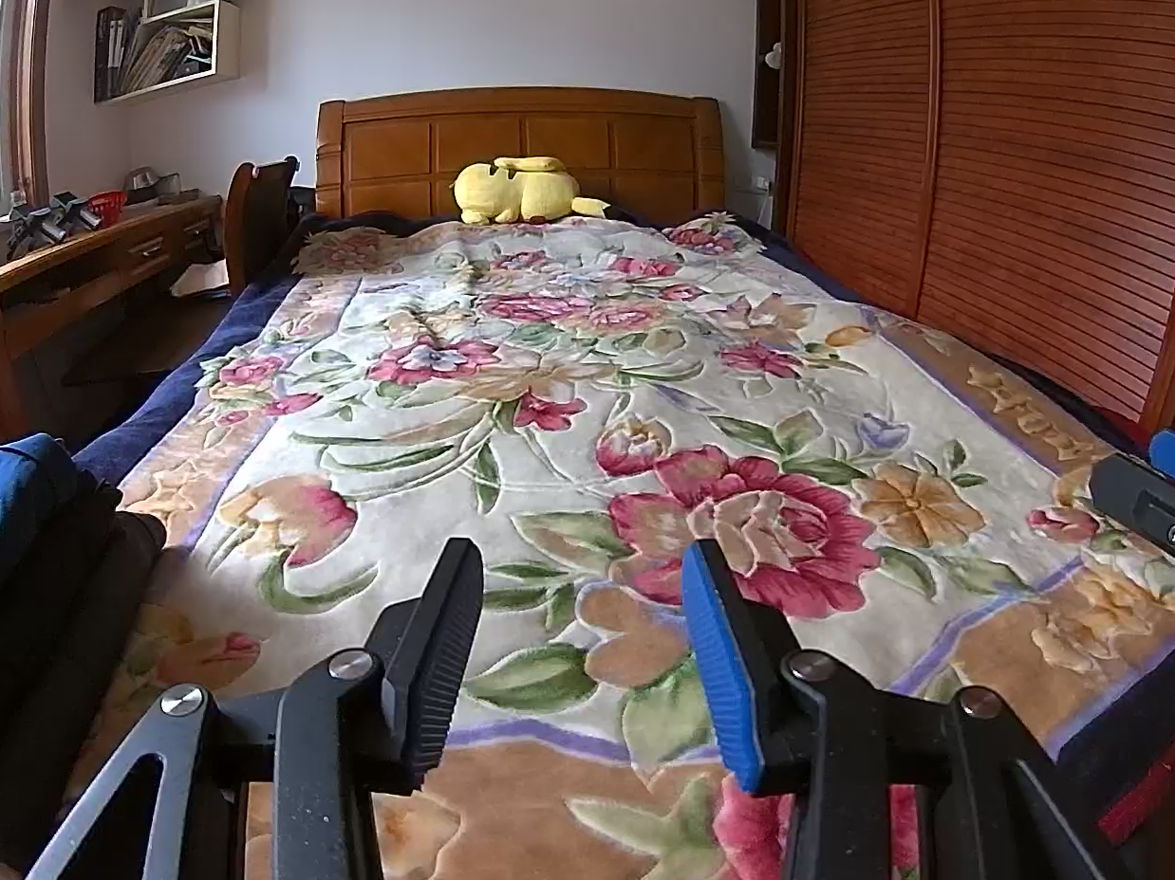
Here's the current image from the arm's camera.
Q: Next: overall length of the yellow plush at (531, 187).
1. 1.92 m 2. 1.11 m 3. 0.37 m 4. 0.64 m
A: 3
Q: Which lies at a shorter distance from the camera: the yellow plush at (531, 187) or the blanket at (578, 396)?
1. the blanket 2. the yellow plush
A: 1
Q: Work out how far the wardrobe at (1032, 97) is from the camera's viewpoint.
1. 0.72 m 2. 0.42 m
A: 1
